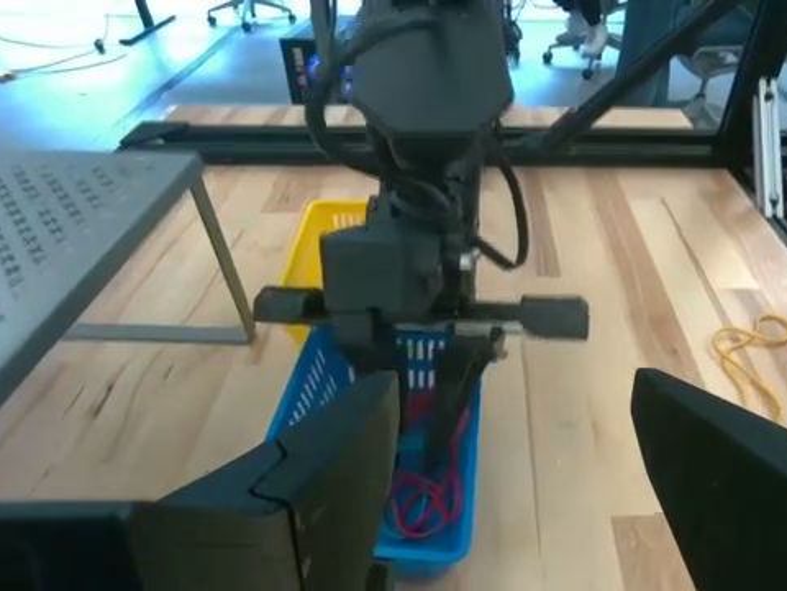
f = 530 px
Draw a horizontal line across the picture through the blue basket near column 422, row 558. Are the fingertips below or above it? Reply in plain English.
In the picture, the fingertips are above the blue basket near column 422, row 558.

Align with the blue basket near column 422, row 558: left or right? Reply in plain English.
The blue basket near column 422, row 558 is positioned to the gripper's left.

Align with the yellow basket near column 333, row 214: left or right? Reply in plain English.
The yellow basket near column 333, row 214 is positioned to the gripper's left.

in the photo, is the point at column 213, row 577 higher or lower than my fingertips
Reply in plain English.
In the photo, the point at column 213, row 577 appears lower than the fingertips.

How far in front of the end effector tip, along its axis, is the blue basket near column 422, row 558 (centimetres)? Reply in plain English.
The remaining forward travel before the fingers are even with the blue basket near column 422, row 558 is 8.8 cm.

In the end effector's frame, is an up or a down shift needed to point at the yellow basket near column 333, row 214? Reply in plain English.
For pointing at the yellow basket near column 333, row 214, the required vertical shift in the end effector's frame is down.

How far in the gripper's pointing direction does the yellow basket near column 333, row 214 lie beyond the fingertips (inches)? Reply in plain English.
Along the tool axis, the yellow basket near column 333, row 214 sits beyond the tool tip by 14.5 in.

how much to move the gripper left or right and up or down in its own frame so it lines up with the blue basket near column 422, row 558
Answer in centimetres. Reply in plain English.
To center the blue basket near column 422, row 558 on the tool axis, the gripper moves 3.4 cm to the left and 13.6 cm down.

